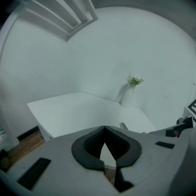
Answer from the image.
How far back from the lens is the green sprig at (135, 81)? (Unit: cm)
40.6
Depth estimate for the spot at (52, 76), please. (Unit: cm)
79.9
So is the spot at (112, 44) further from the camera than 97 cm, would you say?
no
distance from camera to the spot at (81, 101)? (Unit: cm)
48.1
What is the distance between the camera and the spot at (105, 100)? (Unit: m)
0.628
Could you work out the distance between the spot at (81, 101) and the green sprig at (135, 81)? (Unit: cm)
48.2
